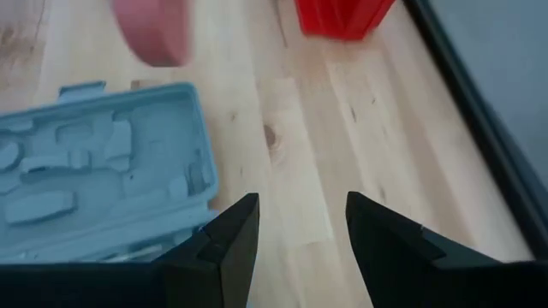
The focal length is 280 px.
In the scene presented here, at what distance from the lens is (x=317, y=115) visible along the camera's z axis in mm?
297

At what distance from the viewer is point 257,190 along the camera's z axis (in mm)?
258

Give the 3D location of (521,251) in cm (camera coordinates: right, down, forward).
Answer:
(23.1, 8.9, 25.8)

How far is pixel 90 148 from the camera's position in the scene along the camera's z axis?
24.9 cm

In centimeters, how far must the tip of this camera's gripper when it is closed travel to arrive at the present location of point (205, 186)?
15.1

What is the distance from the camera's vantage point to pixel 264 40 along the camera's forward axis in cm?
33.4

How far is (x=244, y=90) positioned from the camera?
0.301 metres

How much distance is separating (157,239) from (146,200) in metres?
0.040

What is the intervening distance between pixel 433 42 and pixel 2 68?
48.7 cm

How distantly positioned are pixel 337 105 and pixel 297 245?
0.509 ft

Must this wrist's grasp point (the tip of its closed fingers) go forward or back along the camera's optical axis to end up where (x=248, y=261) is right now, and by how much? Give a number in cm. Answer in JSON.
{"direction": "back", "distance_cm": 2.3}

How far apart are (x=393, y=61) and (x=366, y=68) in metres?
0.040

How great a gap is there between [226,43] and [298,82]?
3.88 inches

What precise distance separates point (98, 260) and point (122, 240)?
0.020 m

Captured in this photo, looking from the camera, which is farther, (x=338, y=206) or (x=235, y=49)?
(x=235, y=49)

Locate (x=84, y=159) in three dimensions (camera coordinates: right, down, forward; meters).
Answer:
(-0.167, 0.003, 0.241)

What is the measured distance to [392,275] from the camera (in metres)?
0.072

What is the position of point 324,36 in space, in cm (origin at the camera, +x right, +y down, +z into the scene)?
(6.2, -14.9, 34.4)

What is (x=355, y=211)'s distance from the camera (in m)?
0.094

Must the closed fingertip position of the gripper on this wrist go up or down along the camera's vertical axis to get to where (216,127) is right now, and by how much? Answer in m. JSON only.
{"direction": "up", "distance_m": 0.047}

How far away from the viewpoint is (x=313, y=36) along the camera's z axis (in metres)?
0.344

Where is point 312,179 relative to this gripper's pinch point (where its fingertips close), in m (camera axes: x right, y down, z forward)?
(0.025, 0.004, 0.158)

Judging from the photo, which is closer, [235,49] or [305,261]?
[305,261]

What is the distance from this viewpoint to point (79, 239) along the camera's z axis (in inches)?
7.93

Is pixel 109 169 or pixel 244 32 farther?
pixel 244 32
